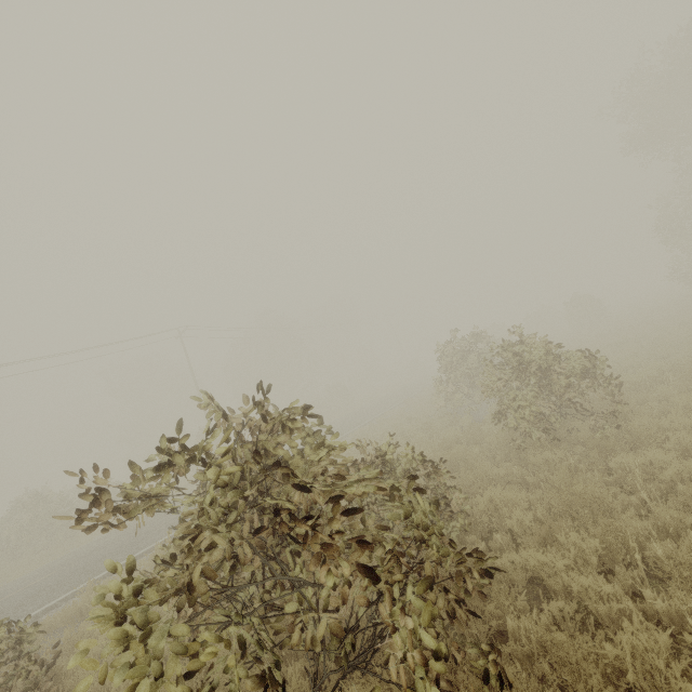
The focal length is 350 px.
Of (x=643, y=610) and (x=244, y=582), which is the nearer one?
(x=643, y=610)

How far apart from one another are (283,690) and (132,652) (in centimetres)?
119

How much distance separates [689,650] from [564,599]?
3.55ft

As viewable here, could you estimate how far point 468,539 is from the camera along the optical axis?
5.82 metres

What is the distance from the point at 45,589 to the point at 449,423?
1477 cm

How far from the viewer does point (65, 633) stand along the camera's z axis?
6898mm

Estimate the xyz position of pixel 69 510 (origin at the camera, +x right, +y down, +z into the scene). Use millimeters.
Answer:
(-15520, 9263, 19438)

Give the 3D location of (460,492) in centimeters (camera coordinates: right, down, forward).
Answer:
(198, 254, 600)

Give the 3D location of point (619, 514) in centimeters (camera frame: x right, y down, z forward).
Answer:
(415, 256, 526)

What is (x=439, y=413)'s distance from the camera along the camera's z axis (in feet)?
57.1

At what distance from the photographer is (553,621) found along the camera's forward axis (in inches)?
159

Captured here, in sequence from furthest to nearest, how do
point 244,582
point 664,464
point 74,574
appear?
point 74,574, point 664,464, point 244,582

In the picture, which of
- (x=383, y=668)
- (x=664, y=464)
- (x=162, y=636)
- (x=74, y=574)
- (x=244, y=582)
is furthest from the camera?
(x=74, y=574)

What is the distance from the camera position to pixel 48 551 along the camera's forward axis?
16922 millimetres

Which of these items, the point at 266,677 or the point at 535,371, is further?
the point at 535,371

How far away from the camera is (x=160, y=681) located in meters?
2.59

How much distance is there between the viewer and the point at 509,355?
889cm

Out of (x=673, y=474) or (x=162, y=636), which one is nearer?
(x=162, y=636)

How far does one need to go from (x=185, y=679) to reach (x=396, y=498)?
2.31 meters
